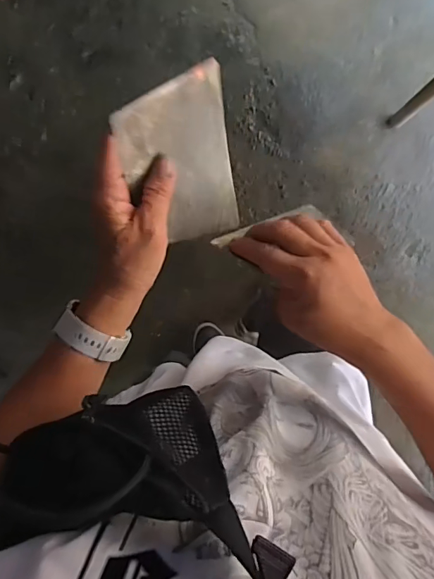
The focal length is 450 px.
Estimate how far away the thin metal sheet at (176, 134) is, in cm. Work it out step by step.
Endpoints: (162, 83), (190, 239)
Actual size ≈ 13.6 cm
Size in the image = √((190 − 162)² + (239 − 83)²) = 158 px
Distance from the camera = focal length × actual size ÷ size in the image = 450 × 13.6 ÷ 158 = 38.7 cm
